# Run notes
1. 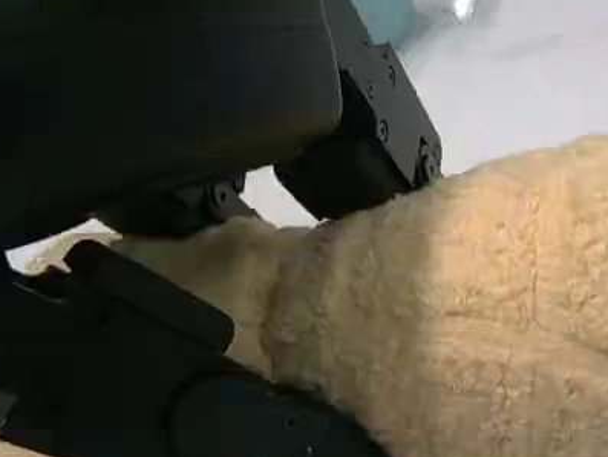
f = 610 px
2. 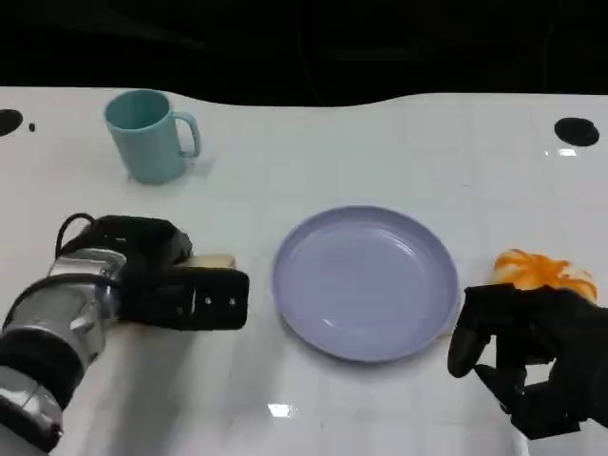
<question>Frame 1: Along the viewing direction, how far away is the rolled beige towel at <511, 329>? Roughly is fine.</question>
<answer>4 in</answer>
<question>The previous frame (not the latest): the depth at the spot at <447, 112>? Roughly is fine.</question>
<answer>10 in</answer>
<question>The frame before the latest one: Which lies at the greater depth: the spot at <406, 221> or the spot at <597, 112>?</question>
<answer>the spot at <597, 112></answer>
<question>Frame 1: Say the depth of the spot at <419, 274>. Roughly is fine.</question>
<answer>4 in</answer>
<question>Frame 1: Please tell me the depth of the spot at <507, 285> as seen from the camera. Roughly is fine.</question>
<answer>4 in</answer>
